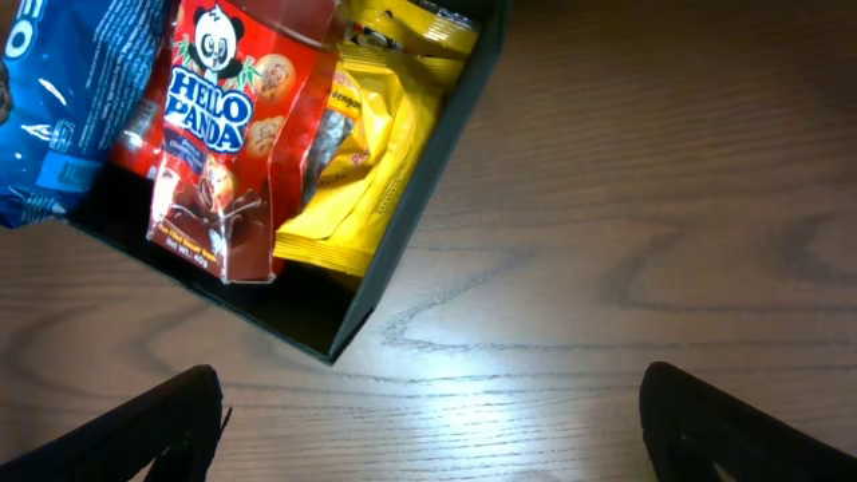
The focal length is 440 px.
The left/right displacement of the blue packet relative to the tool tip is 14.4 cm to the left.
